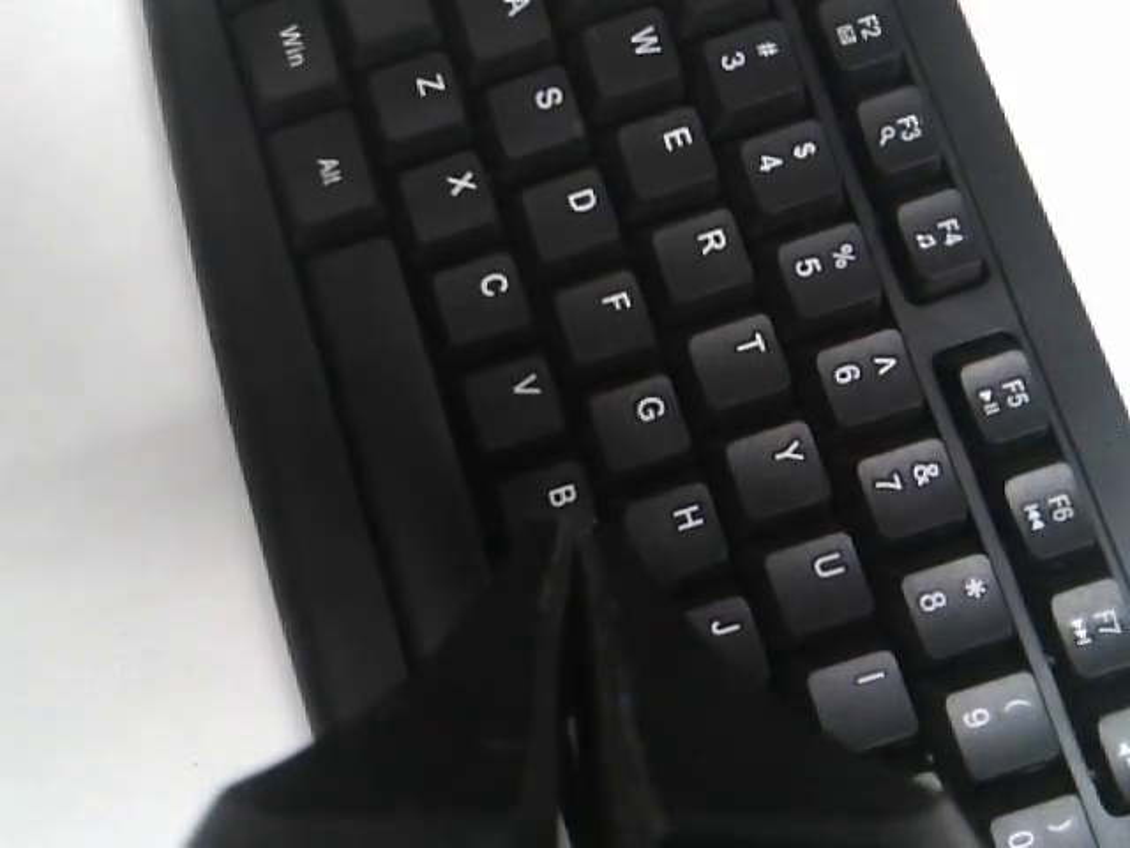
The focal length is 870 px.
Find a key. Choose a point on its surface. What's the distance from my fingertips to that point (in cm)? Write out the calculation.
Where the fingertips would meet: at (574, 632), depth ≈ 12.0 cm
Key: at (866, 711), depth ≈ 13.7 cm
Forward = object depth − fingertip depth = 13.7 − 12.0 = 1.7 cm
Right of the fingertips ≈ 4.6 cm
Down from the fingertips ≈ 1.7 cm
Total distance = √(forward² + right² + down²) = √(1.7² + 4.6² + 1.7²) = 5.2 cm
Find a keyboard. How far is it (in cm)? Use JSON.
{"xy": [700, 274], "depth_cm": 14.8}
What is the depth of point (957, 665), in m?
0.138
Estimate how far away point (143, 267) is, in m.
0.170
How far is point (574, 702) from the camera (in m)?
0.102
